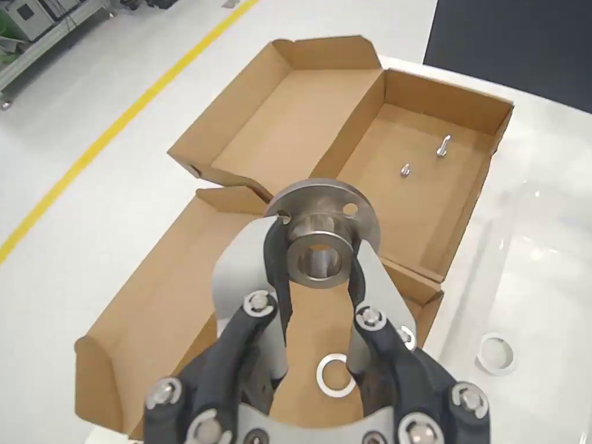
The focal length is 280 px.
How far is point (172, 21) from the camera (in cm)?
206.6
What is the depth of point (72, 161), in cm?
157.0
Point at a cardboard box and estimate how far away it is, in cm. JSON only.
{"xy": [312, 106], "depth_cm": 47.8}
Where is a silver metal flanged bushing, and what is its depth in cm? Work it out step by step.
Position in the image: (327, 215)
Opposite edges: (288, 244), (374, 211)
Span in the image = √((374 - 288)² + (244 - 211)²) = 92 px
Actual span ≈ 3.9 cm
Distance from the camera = focal length × actual span / span in the image = 280 × 3.9 / 92 = 11.9 cm
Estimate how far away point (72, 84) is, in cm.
188.3
